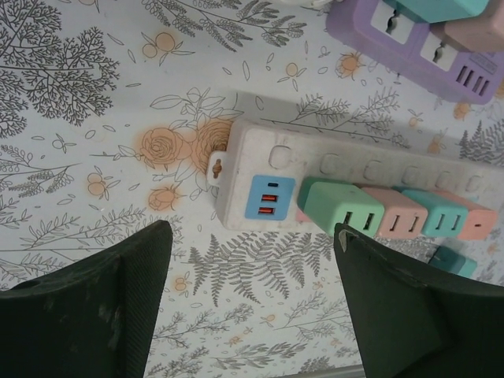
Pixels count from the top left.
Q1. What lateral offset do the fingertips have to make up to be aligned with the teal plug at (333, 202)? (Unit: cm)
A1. Right: 5.1 cm

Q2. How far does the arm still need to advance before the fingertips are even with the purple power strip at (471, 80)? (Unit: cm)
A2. About 14.5 cm

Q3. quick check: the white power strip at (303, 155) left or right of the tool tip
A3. Right

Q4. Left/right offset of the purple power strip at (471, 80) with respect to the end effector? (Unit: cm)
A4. Right: 17.5 cm

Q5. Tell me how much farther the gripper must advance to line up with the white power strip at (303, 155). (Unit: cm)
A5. About 7.9 cm

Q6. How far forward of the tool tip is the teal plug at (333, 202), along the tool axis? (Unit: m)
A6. About 0.036 m

